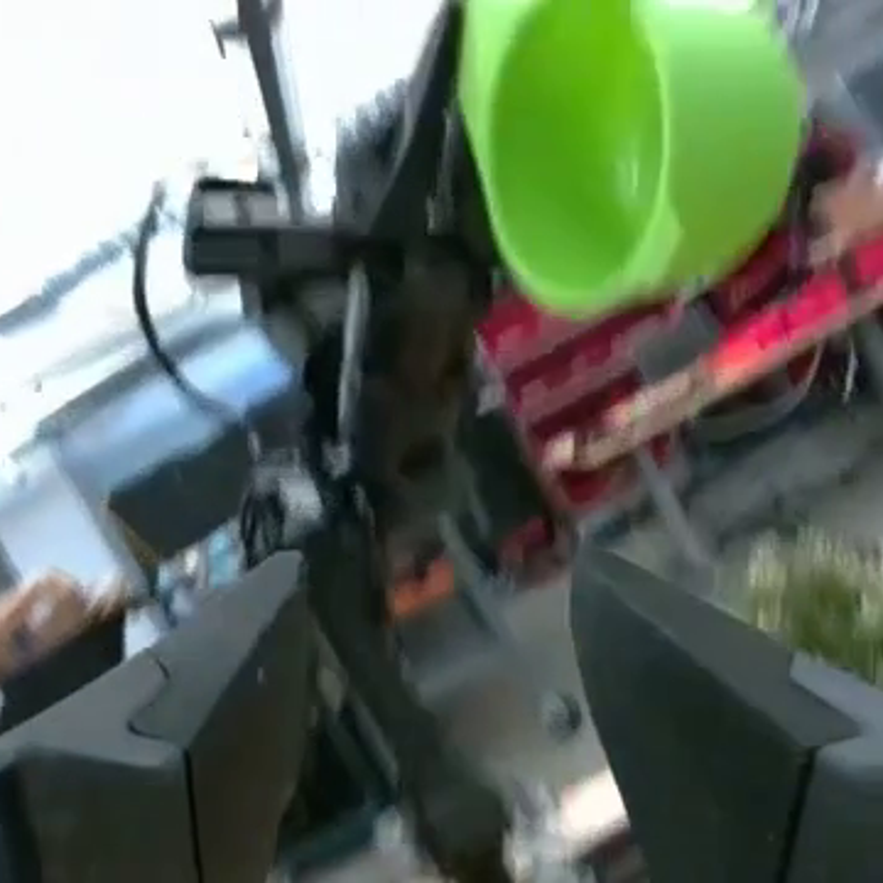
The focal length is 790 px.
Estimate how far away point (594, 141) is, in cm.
22.4
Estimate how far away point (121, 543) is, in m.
4.691
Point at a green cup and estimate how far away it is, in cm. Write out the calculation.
Position in the image: (631, 99)
Edges: (477, 158), (795, 158)
Size in the image = 795 - 477 = 318 px
Real size ≈ 8.6 cm
Depth = focal length · real size / size in the image = 790 · 8.6 / 318 = 21.4 cm
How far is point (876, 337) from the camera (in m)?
3.348
